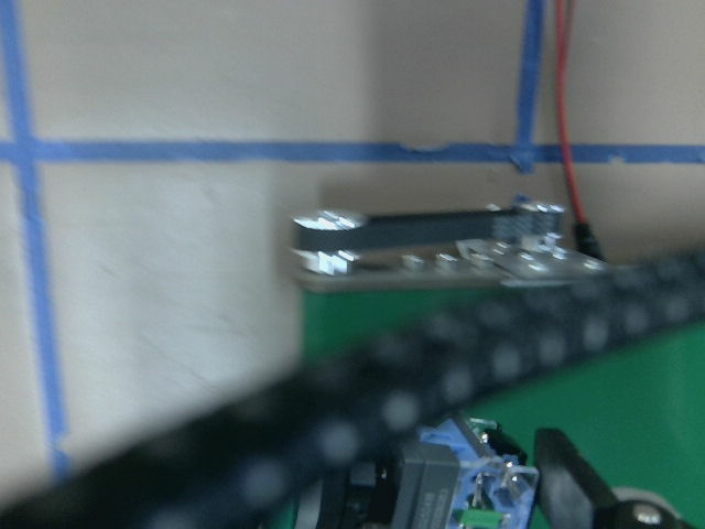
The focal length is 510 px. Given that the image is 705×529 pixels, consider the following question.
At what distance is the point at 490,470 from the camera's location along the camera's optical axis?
131mm

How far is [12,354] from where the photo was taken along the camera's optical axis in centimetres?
25.5

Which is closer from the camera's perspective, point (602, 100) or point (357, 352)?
point (357, 352)

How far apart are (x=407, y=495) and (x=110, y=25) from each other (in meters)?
0.23

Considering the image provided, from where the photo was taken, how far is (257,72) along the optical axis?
237 mm

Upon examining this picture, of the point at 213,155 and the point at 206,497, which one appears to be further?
the point at 213,155

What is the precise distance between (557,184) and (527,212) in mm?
55

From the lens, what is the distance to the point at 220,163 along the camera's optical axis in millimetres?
245

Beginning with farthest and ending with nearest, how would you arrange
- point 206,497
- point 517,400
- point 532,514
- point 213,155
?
1. point 213,155
2. point 517,400
3. point 532,514
4. point 206,497

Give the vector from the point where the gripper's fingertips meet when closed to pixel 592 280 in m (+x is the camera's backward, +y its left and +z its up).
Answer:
(-0.043, -0.082, 0.052)

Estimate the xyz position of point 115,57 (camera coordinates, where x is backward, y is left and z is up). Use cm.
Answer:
(-22.8, 10.7, 9.3)

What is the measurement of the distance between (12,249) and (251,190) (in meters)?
0.12

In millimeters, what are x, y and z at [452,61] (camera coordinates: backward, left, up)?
(-246, -47, 99)

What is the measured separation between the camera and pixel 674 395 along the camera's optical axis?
8.70 inches

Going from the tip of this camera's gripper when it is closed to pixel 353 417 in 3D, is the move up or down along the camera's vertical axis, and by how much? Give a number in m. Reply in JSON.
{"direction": "up", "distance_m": 0.021}

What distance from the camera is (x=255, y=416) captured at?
0.12 metres

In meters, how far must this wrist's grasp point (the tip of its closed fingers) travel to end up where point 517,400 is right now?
0.07

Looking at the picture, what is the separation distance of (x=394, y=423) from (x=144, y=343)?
0.18 meters

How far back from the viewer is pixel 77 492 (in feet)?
0.39

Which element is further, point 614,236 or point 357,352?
point 614,236

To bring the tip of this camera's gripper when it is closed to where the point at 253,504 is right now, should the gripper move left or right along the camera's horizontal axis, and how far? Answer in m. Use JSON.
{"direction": "left", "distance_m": 0.038}

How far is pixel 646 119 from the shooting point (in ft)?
0.87

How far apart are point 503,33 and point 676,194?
13.1 cm

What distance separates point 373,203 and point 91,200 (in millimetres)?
135

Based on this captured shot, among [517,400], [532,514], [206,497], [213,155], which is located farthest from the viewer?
[213,155]

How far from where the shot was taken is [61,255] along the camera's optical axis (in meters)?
0.25

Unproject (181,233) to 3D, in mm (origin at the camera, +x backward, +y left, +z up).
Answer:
(-250, 85, 16)
